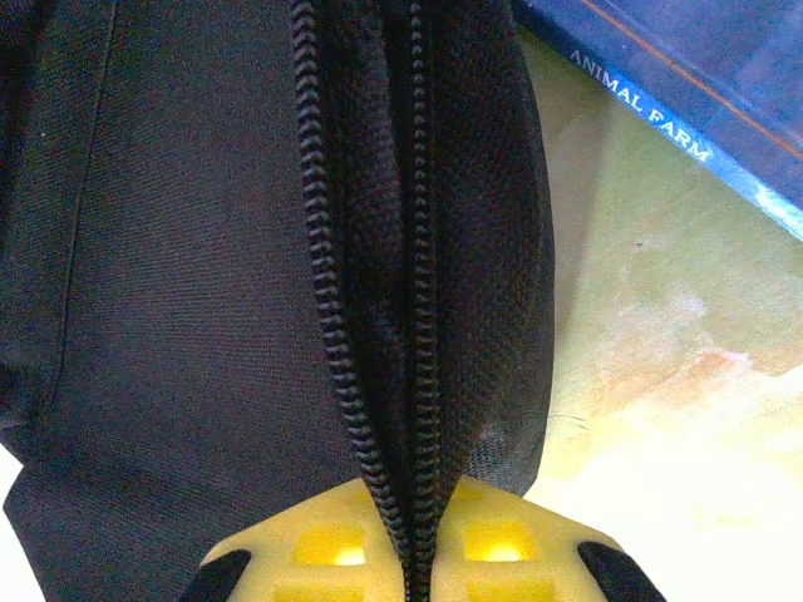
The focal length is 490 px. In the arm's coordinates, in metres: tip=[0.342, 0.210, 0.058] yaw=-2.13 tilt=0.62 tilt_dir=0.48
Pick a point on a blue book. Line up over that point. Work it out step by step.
Blue book: at (709, 69)
Where the gripper would land: (468, 446)
Gap right in the image: about 0.044 m
Gap up in the image: about 0.078 m
Image right, in the arm's axes = (cos(yaw), sin(yaw)) = (cos(-2.13), sin(-2.13)) = (-0.531, -0.848)
Image up, in the arm's axes = (-sin(yaw), cos(yaw)) = (0.848, -0.531)
Move = gap right * image right + gap up * image up = 0.044 * (-0.531, -0.848) + 0.078 * (0.848, -0.531) = (0.043, -0.079) m
New position = tip + move = (0.342, 0.210) + (0.043, -0.079) = (0.385, 0.131) m
Distance to move = sqrt(0.043^2 + (-0.079)^2) = 0.090 m
Already lined up (within 0.02 m)? 0.090 >= 0.02, so no
